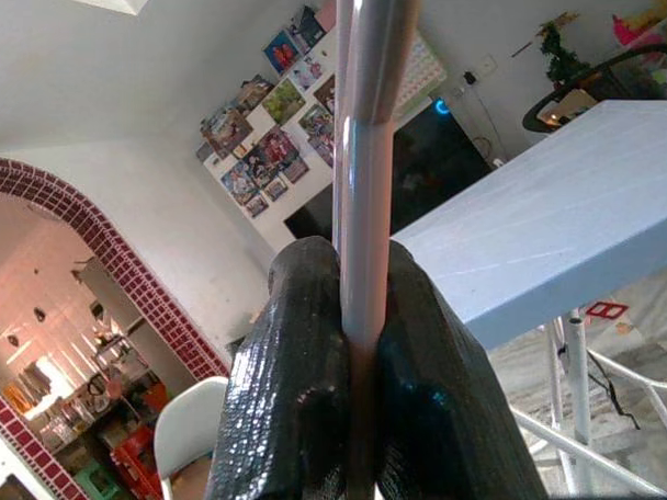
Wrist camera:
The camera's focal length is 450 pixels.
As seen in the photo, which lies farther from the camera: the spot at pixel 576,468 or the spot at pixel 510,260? the spot at pixel 576,468
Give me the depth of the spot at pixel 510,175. The camera is 97.4 centimetres from the spot at pixel 510,175.
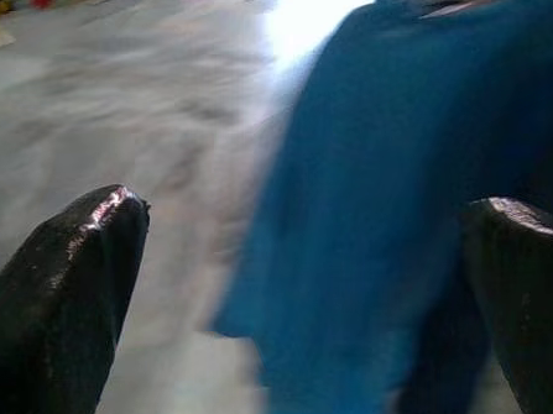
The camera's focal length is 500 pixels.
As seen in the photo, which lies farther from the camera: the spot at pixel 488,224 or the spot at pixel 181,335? the spot at pixel 181,335
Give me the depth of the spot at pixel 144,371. The camera is 88.6 centimetres from the spot at pixel 144,371.
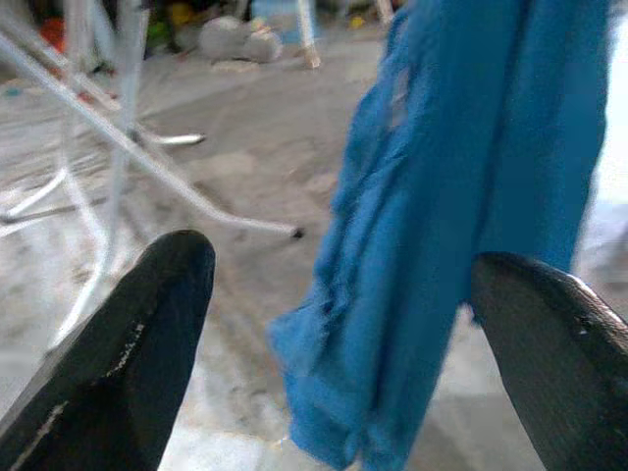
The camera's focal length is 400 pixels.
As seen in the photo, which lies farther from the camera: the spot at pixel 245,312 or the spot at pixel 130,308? the spot at pixel 245,312
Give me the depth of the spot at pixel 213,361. The camera is 80.8 centimetres from the spot at pixel 213,361.
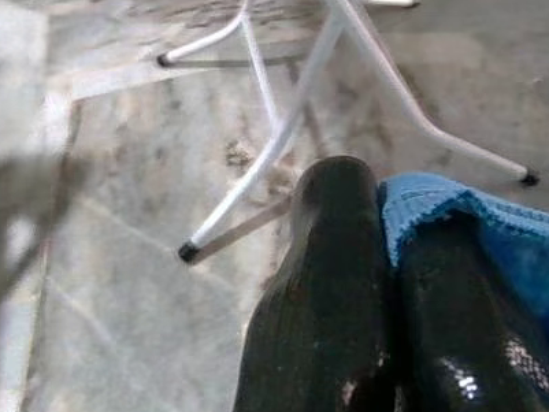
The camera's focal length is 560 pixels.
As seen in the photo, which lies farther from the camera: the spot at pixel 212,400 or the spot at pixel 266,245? the spot at pixel 266,245
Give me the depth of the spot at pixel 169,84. The camera is 117.5 centimetres from the spot at pixel 169,84.
